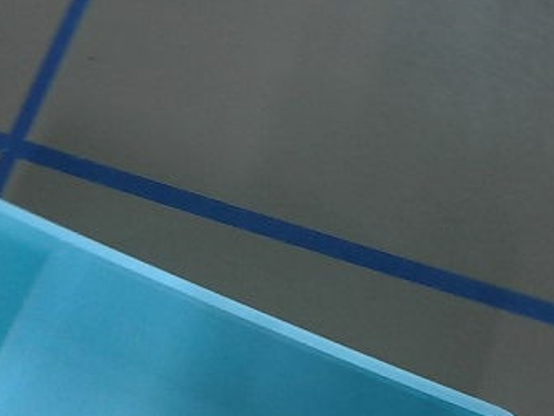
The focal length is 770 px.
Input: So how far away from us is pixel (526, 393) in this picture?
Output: 14.4 in
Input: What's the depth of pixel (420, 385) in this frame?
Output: 10.9 in
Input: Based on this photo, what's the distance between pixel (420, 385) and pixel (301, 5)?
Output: 8.2 in
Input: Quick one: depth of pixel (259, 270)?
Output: 15.1 in
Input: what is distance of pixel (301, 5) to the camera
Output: 15.5 in
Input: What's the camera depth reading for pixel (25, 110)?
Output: 15.8 in
